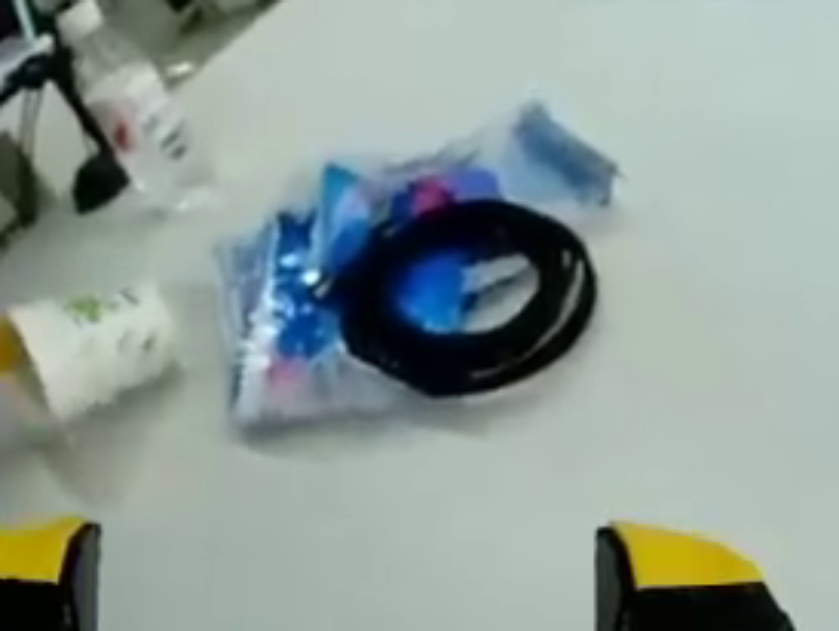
What's the camera depth reading for the paper cup?
Around 30.8 cm.
What's the camera depth reading for the bottle?
Around 44.4 cm.
How far is the bottle at [127, 93] to the paper cup at [99, 347]?
Around 20.9 cm.
Grasp planning: width of the bottle?
Around 5.7 cm.
